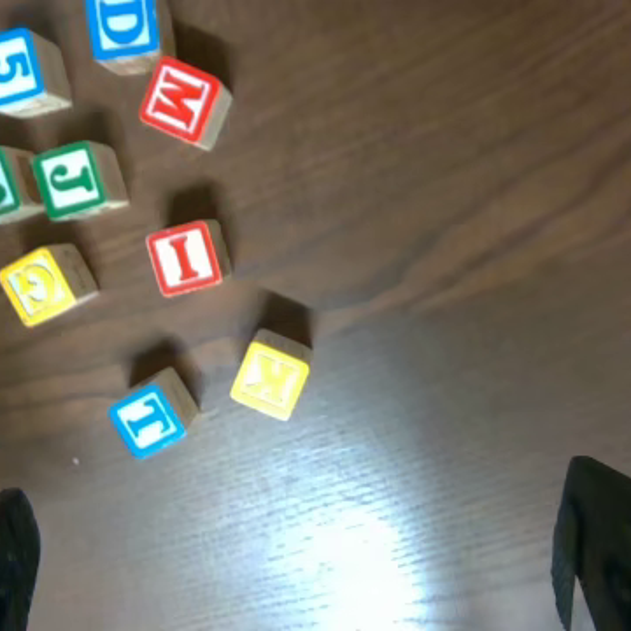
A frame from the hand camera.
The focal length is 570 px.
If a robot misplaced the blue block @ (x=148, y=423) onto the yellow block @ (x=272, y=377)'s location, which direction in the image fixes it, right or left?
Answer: Left.
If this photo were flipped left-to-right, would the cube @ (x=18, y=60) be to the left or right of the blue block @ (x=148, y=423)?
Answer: Right.
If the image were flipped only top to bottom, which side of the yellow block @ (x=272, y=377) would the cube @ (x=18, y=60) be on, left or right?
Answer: Left.
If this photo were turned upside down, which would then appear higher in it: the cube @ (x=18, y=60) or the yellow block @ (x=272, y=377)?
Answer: The yellow block.
